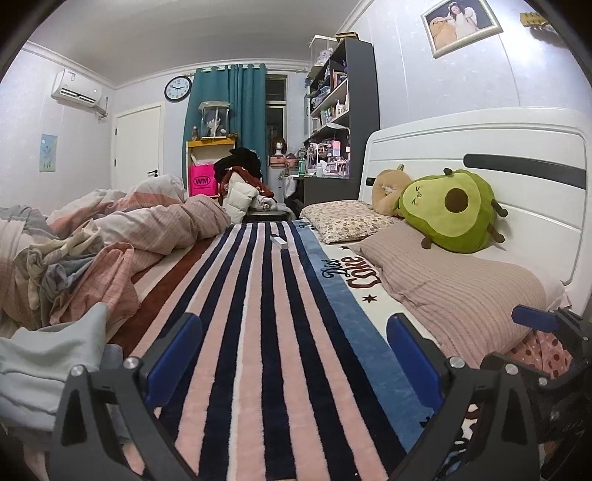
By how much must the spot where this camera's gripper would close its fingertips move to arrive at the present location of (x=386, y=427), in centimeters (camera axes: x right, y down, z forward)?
(11.8, 19.1, 7.4)

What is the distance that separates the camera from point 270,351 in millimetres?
364

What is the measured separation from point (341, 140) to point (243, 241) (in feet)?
5.342

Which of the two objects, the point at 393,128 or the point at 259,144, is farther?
the point at 259,144

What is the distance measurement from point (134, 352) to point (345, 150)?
2266 mm

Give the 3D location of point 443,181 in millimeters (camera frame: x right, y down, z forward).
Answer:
(503, -228, 622)

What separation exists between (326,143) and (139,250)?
211.0 centimetres

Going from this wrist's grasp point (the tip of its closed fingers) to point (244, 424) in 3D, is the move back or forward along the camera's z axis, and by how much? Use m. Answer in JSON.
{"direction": "forward", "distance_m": 0.087}

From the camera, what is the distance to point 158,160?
8.584 ft

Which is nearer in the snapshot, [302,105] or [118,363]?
[118,363]

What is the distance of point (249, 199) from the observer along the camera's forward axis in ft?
6.432

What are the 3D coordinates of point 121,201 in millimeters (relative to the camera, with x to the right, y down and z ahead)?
(-655, -182, 668)

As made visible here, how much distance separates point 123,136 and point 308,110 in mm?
2739

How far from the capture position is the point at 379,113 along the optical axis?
1423 millimetres

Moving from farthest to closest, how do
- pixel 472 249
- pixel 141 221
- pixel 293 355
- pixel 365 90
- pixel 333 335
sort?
pixel 365 90 > pixel 141 221 > pixel 472 249 > pixel 333 335 > pixel 293 355

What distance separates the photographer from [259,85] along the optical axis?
2.479 metres

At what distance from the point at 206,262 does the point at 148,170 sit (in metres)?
2.805

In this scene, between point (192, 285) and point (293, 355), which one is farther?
point (192, 285)

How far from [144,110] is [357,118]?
3.006 meters

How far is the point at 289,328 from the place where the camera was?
43.2cm

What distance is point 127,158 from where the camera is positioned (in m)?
2.490

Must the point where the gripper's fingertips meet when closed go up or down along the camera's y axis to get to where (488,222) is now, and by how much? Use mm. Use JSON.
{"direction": "up", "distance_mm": 116}

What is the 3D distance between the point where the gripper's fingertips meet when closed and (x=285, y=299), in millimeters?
425

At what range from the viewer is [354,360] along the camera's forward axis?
33.6 centimetres

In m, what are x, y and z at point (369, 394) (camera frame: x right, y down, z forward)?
(0.108, 0.208, 0.265)

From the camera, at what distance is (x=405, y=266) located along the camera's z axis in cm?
55.2

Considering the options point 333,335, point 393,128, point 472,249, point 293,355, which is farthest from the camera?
point 393,128
